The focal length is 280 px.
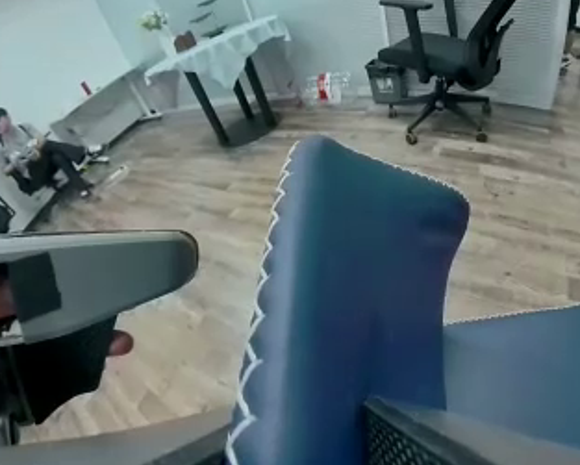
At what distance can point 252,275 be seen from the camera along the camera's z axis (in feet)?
3.969

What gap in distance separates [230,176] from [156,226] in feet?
1.879

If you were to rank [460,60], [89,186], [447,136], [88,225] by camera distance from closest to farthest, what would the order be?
[460,60], [447,136], [88,225], [89,186]

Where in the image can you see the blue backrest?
(358, 314)

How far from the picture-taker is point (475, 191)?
43.07 inches

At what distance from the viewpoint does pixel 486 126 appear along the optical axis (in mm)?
1380

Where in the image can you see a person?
(34, 152)

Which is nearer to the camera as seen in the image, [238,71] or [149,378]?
[149,378]

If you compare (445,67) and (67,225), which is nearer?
(445,67)

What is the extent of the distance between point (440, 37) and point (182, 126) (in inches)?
101.33

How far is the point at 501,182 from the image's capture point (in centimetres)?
107.9

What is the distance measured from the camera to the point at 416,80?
1.722 meters

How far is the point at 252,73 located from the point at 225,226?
1.152m

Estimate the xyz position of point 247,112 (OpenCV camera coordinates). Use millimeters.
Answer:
(-385, -1053, 2398)

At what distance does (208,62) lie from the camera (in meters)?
1.515

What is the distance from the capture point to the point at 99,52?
9.181ft

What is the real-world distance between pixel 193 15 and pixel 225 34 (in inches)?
23.25

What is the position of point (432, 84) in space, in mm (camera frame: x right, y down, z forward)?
(944, -1042, 1674)

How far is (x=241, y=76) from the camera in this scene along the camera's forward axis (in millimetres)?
2390
